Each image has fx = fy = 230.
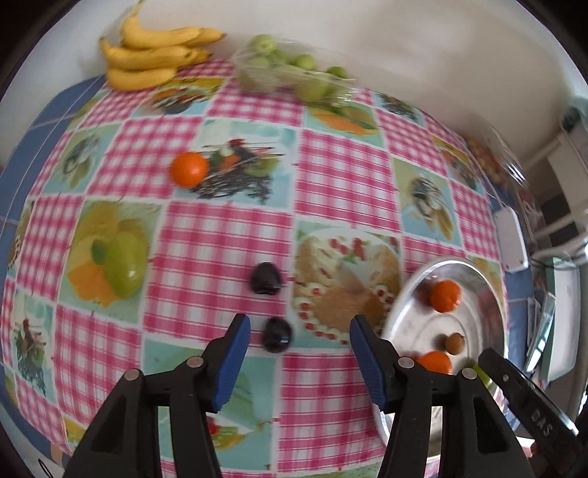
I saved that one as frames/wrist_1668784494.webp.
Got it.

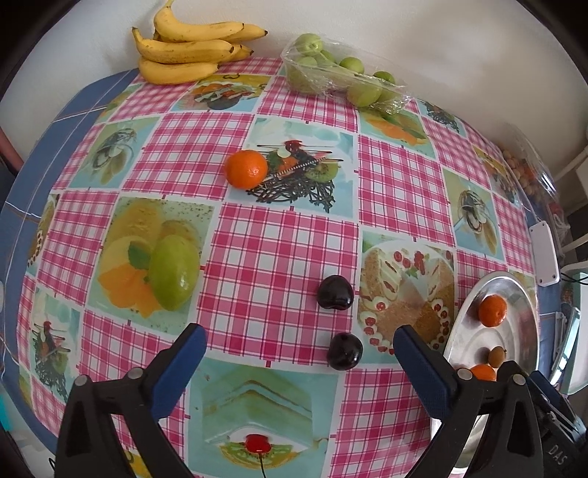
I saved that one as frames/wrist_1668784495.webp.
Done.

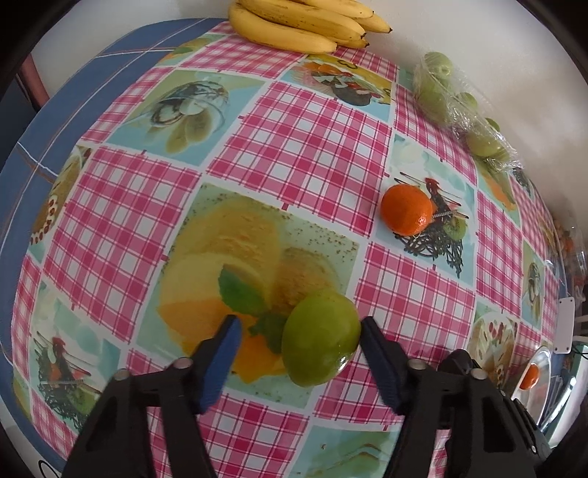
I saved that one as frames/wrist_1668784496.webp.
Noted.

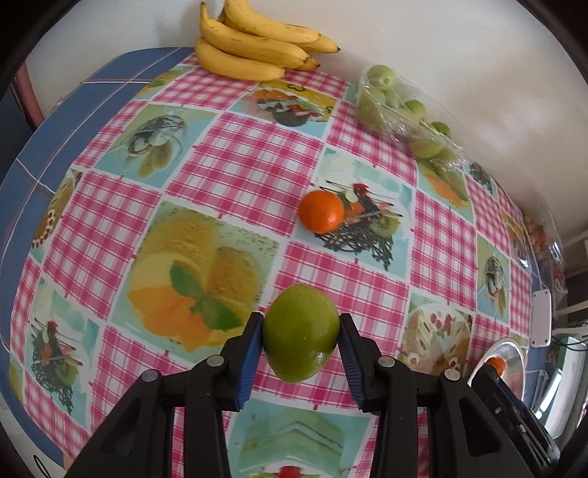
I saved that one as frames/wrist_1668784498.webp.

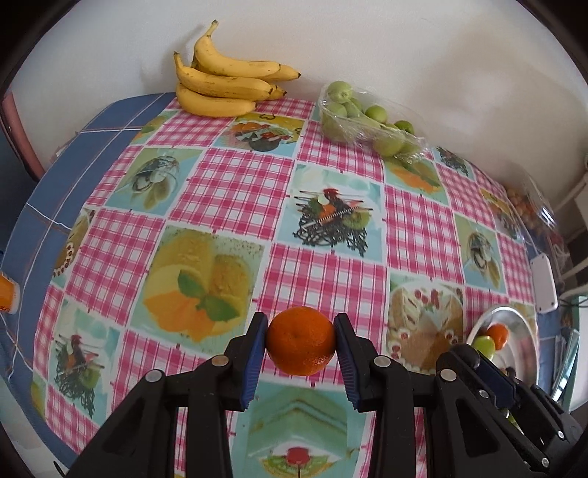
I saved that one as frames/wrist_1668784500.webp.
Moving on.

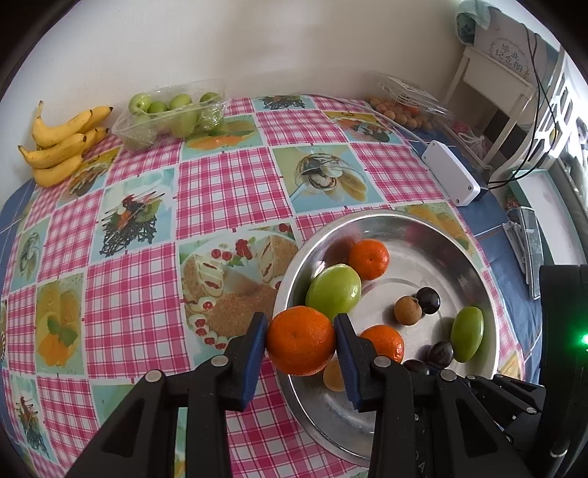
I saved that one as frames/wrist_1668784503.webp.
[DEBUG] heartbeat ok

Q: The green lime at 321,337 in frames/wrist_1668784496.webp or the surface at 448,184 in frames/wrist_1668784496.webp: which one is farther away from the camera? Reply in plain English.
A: Between the green lime at 321,337 in frames/wrist_1668784496.webp and the surface at 448,184 in frames/wrist_1668784496.webp, the object deeper in the scene is the surface at 448,184 in frames/wrist_1668784496.webp.
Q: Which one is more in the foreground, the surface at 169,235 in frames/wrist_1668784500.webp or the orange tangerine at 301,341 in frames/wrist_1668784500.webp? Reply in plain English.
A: Of the surface at 169,235 in frames/wrist_1668784500.webp and the orange tangerine at 301,341 in frames/wrist_1668784500.webp, the shallower in depth is the orange tangerine at 301,341 in frames/wrist_1668784500.webp.
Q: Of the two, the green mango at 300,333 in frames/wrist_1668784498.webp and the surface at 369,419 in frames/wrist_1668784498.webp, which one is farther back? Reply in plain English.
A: Of the pair the green mango at 300,333 in frames/wrist_1668784498.webp and the surface at 369,419 in frames/wrist_1668784498.webp, the one farther out is the surface at 369,419 in frames/wrist_1668784498.webp.
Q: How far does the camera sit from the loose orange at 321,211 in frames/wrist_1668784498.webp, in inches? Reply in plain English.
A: In camera coordinates, the loose orange at 321,211 in frames/wrist_1668784498.webp has a depth of 6.6 in.
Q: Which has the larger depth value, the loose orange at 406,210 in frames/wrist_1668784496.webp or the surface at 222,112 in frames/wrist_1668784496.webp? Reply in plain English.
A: Between the loose orange at 406,210 in frames/wrist_1668784496.webp and the surface at 222,112 in frames/wrist_1668784496.webp, the greater distance from the camera belongs to the surface at 222,112 in frames/wrist_1668784496.webp.
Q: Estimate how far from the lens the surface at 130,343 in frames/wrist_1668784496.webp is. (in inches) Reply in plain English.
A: The surface at 130,343 in frames/wrist_1668784496.webp has a depth from the camera of 4.2 in.
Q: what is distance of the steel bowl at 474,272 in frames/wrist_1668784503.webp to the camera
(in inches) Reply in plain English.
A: Along the camera's viewing axis, the steel bowl at 474,272 in frames/wrist_1668784503.webp is 7.6 in out.
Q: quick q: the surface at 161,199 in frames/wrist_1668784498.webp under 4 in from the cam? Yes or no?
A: no
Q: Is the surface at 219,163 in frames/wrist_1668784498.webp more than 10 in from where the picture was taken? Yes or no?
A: no
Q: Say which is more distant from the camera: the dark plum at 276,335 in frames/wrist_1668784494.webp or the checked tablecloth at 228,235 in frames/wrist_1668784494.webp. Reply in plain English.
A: Seen from the camera, of the dark plum at 276,335 in frames/wrist_1668784494.webp and the checked tablecloth at 228,235 in frames/wrist_1668784494.webp the further one is the checked tablecloth.
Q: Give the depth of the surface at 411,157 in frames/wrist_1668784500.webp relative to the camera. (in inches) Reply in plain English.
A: Relative to the camera, the surface at 411,157 in frames/wrist_1668784500.webp sits at a depth of 11.1 in.
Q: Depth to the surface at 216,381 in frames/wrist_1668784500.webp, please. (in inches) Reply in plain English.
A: The z-distance from the camera to the surface at 216,381 in frames/wrist_1668784500.webp is 2.7 in.
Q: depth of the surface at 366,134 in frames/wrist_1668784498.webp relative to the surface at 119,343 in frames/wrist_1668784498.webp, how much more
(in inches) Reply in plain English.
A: Along the optical axis, the surface at 366,134 in frames/wrist_1668784498.webp is offset behind the surface at 119,343 in frames/wrist_1668784498.webp by 4.8 in.
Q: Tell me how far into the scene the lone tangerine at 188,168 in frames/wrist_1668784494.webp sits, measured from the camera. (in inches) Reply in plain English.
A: The camera is separated from the lone tangerine at 188,168 in frames/wrist_1668784494.webp by 6.8 in.
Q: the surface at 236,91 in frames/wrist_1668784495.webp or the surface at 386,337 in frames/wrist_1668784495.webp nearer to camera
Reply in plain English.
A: Depth-wise, of the surface at 236,91 in frames/wrist_1668784495.webp and the surface at 386,337 in frames/wrist_1668784495.webp, the nearer is the surface at 386,337 in frames/wrist_1668784495.webp.
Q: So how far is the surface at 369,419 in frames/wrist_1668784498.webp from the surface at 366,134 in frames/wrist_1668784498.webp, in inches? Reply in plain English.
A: As the crow flies, the surface at 369,419 in frames/wrist_1668784498.webp to the surface at 366,134 in frames/wrist_1668784498.webp is 12.6 in.
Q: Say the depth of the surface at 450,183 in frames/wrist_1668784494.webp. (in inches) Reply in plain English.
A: The scene depth at the surface at 450,183 in frames/wrist_1668784494.webp is 11.4 in.
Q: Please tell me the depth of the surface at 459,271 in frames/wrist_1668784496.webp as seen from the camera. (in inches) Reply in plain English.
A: The distance from the camera to the surface at 459,271 in frames/wrist_1668784496.webp is 6.3 in.
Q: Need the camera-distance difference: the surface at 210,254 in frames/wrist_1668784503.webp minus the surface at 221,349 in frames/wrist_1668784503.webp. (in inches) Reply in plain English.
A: The front-to-back separation from the surface at 221,349 in frames/wrist_1668784503.webp back to the surface at 210,254 in frames/wrist_1668784503.webp is 1.4 in.
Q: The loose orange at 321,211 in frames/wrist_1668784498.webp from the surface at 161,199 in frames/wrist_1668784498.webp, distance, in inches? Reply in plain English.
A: The estimated distance from the surface at 161,199 in frames/wrist_1668784498.webp to the loose orange at 321,211 in frames/wrist_1668784498.webp is 5.5 in.
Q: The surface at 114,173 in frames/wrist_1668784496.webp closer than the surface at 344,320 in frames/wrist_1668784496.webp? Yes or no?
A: no
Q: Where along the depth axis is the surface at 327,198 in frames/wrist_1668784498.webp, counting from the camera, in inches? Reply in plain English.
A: The surface at 327,198 in frames/wrist_1668784498.webp lies at roughly 6.7 in from the camera.
